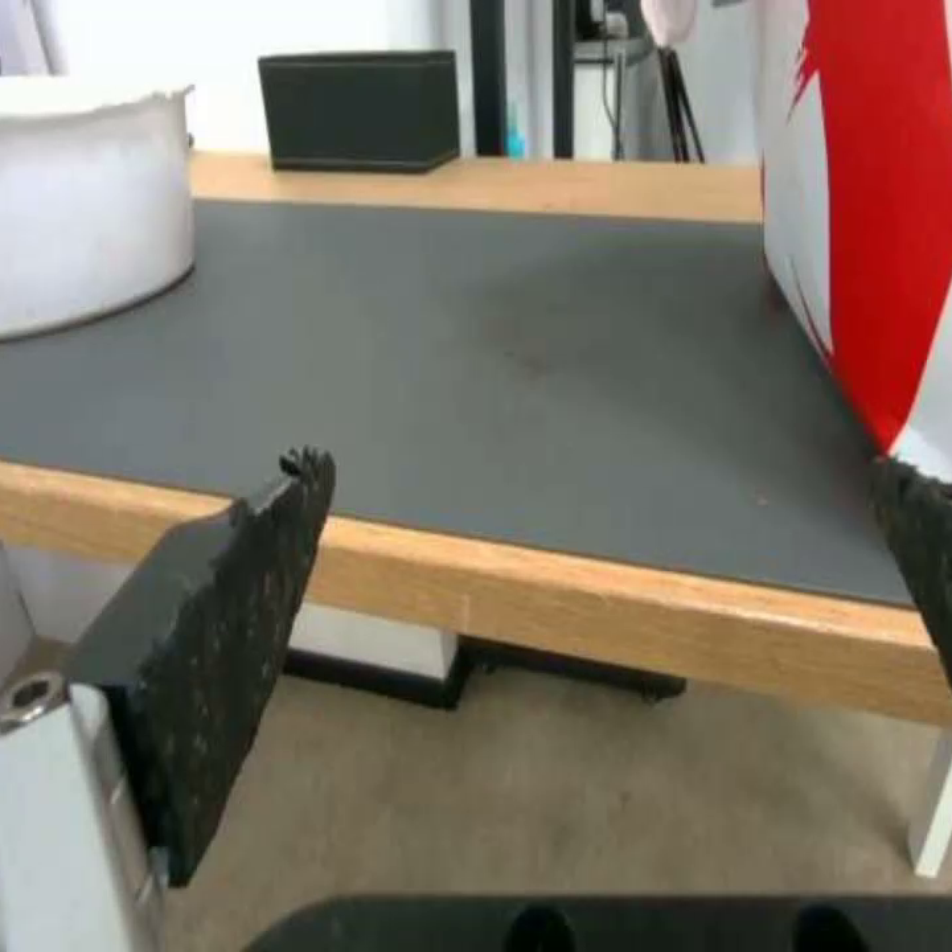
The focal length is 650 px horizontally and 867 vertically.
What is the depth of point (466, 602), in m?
0.241
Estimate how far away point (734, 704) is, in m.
1.217
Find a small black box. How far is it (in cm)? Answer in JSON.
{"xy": [341, 110], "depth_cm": 73.9}
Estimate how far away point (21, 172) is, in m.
0.330
